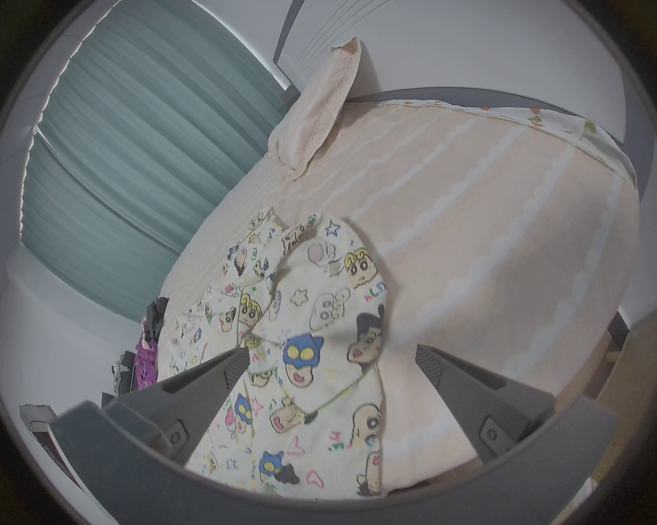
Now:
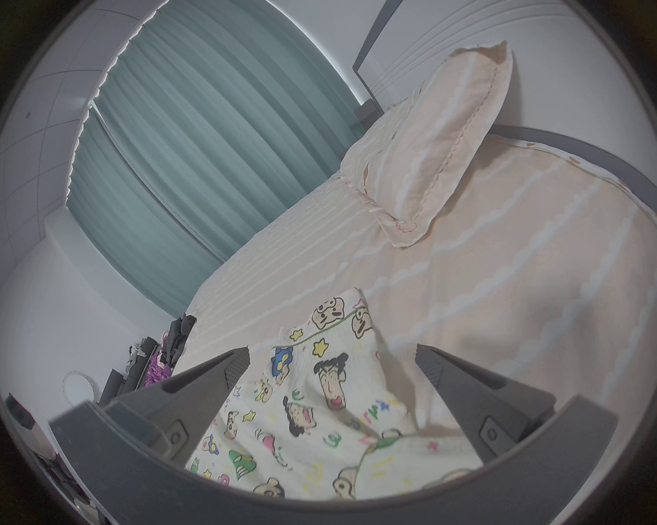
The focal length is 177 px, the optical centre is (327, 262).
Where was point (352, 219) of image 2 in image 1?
[272, 177]
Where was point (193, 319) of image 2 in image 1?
[166, 299]
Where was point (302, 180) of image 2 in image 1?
[239, 163]
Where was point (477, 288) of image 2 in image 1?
[321, 183]
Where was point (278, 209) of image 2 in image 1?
[220, 191]
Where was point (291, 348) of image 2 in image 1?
[237, 245]
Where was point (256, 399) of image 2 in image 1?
[220, 281]
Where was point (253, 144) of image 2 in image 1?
[191, 137]
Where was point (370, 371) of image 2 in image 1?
[269, 224]
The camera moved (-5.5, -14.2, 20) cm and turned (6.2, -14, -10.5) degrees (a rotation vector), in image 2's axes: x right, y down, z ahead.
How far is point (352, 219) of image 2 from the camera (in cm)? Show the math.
In image 1: (272, 177)
Lens distortion: too large to triangulate
Depth ~ 40.2 cm
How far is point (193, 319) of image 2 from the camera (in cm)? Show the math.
In image 1: (166, 299)
Lens distortion: too large to triangulate
Depth ~ 72.6 cm
